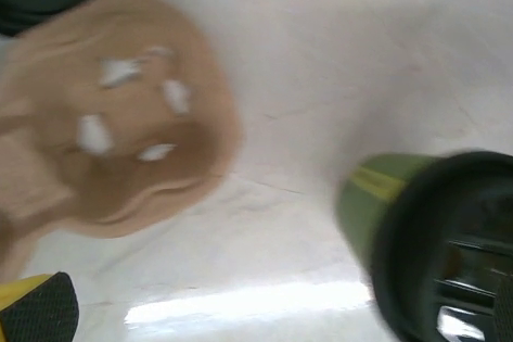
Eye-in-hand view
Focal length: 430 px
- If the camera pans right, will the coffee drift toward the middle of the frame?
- Yes.
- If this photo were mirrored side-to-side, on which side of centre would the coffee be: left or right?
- Left.
